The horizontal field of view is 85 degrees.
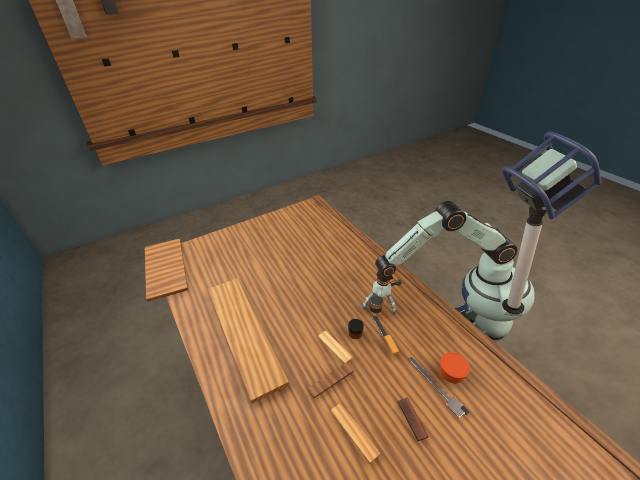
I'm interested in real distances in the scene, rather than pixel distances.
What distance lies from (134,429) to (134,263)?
1.581 m

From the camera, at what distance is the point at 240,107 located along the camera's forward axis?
11.124 ft

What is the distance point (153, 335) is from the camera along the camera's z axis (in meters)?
2.595

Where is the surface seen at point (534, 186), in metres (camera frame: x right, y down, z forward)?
(0.673, -0.168, 1.088)

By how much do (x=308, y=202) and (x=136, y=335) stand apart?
1629 mm

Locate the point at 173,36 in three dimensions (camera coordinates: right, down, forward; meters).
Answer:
(-1.178, -1.637, 2.790)

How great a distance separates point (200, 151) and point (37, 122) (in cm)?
129.8

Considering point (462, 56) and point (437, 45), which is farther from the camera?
point (462, 56)

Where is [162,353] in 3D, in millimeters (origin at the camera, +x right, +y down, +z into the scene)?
(-1124, 810, 2476)

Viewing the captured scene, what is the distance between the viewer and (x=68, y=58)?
2.519 meters

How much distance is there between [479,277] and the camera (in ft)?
5.704

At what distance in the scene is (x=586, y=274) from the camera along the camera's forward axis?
3.039 m

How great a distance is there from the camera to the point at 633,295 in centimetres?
284.7

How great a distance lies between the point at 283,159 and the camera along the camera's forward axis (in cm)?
416.0

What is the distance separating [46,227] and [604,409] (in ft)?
14.850

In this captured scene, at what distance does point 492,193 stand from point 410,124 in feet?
5.330

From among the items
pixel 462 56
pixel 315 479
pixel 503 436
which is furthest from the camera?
pixel 462 56

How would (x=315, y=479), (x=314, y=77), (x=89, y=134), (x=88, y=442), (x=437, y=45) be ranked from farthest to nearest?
(x=437, y=45), (x=314, y=77), (x=89, y=134), (x=88, y=442), (x=315, y=479)

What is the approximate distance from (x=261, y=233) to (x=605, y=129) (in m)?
4.659

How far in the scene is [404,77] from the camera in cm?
449.0

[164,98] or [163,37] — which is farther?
[164,98]

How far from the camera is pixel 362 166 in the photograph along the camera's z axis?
4648mm
